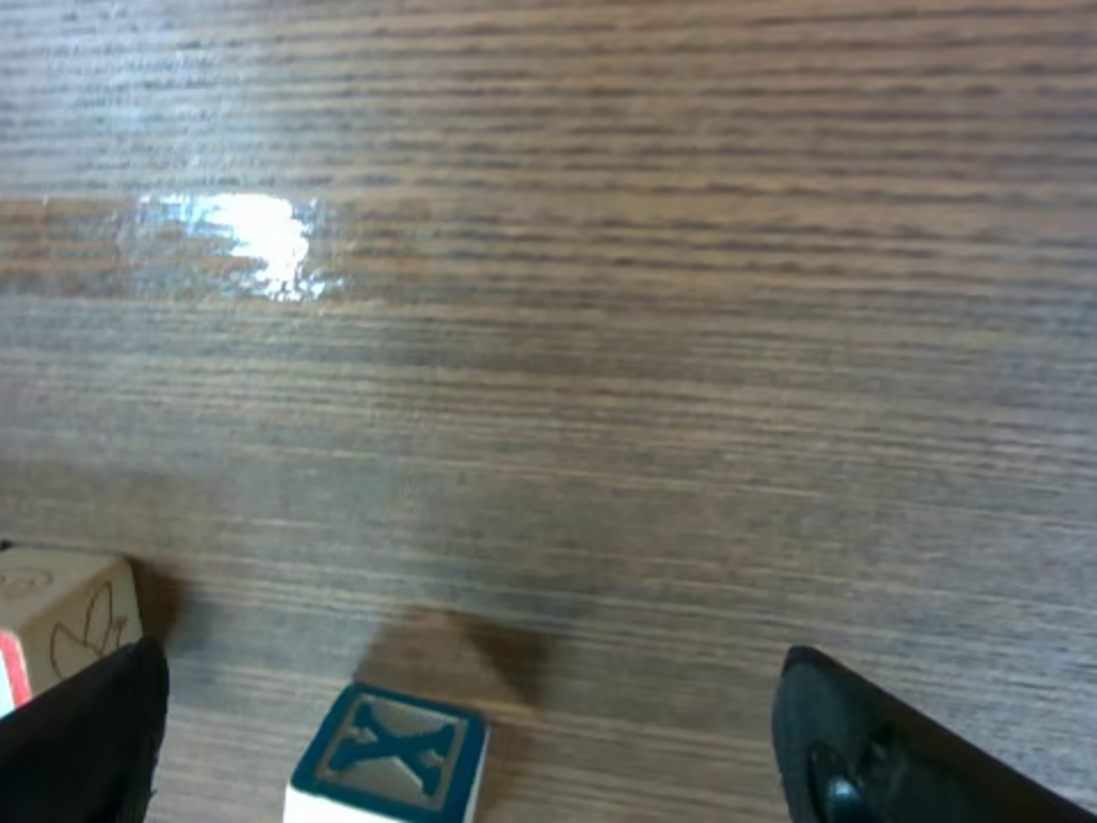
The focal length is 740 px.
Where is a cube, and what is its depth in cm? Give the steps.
Pixel: (389, 766)
Opposite edges: (305, 753), (485, 753)
Size in pixels = 485 - 305 = 180 px
Actual size ≈ 3.2 cm
Depth = focal length · actual size / size in pixels = 740 · 3.2 / 180 = 13.2 cm
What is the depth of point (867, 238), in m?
0.109
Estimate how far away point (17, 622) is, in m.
0.124
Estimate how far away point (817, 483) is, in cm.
11.9
